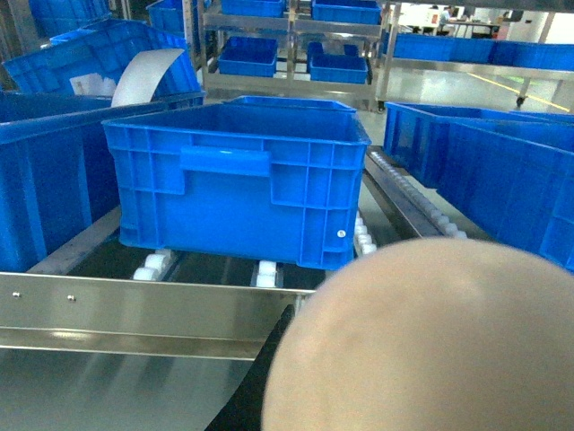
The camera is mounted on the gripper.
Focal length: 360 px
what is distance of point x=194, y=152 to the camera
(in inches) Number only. 15.8
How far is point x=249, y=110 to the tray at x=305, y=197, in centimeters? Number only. 46.3
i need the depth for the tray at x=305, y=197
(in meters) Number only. 0.414
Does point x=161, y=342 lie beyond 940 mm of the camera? No
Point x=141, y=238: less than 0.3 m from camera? No
